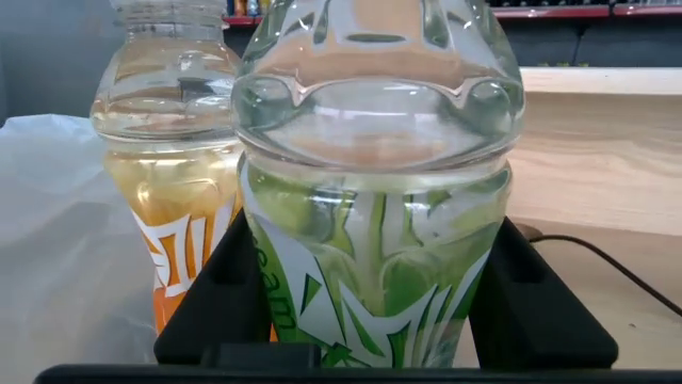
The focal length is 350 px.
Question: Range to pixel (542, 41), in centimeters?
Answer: about 156.3 cm

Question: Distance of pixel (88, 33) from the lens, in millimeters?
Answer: about 339 mm

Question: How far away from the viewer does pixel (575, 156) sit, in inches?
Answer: about 15.3 in

